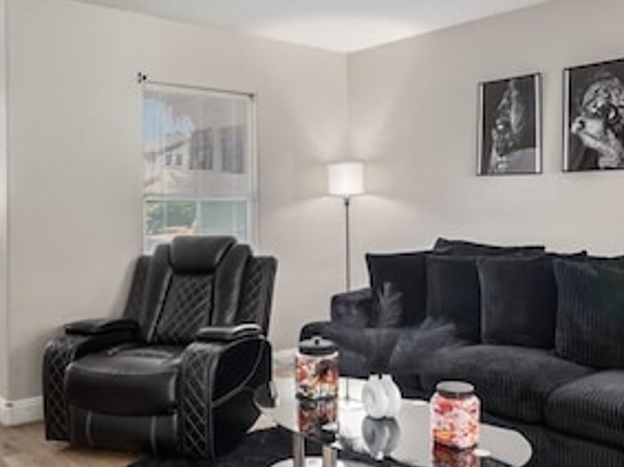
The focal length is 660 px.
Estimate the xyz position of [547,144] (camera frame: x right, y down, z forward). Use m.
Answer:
(1.47, -0.56, 4.12)

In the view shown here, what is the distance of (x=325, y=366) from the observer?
2.47 meters

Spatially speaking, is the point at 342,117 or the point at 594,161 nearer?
the point at 594,161

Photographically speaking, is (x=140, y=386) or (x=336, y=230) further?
(x=336, y=230)

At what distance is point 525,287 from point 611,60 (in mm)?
1471

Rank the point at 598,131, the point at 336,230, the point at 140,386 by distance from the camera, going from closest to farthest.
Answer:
the point at 140,386 < the point at 598,131 < the point at 336,230

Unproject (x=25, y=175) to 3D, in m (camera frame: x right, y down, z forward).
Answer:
(-1.66, -0.34, 3.76)

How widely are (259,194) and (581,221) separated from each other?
2230 mm

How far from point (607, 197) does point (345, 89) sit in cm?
240

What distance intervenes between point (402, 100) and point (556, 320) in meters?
2.31

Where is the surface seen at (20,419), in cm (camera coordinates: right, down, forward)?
(-168, 107, 378)

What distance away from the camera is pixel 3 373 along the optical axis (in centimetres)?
378

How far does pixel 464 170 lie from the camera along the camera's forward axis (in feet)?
15.1

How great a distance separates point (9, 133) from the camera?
3.70m

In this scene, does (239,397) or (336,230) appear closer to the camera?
(239,397)

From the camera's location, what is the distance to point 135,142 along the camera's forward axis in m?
4.25

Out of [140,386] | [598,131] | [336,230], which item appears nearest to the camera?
[140,386]

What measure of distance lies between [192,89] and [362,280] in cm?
204

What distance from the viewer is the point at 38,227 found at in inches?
151

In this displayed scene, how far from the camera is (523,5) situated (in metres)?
4.16

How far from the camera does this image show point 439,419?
216 cm

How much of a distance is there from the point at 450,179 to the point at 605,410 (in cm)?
234

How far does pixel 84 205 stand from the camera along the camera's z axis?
4.02m
